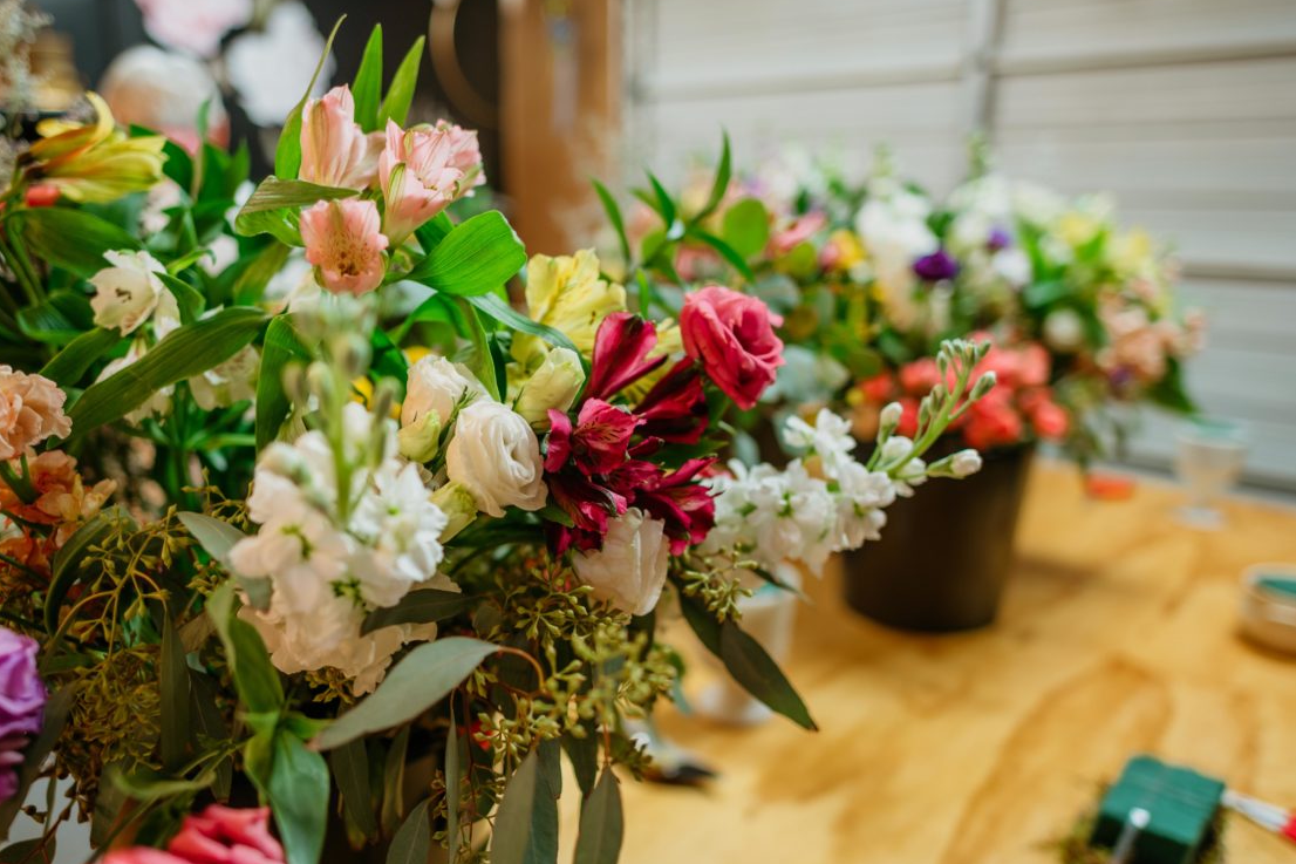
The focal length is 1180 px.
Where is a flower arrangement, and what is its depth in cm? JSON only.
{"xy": [935, 291], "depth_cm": 94.6}
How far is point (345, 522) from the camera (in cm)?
38.1
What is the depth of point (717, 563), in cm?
53.7
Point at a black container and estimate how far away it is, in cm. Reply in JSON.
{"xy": [943, 551], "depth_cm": 96.7}
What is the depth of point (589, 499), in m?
0.452
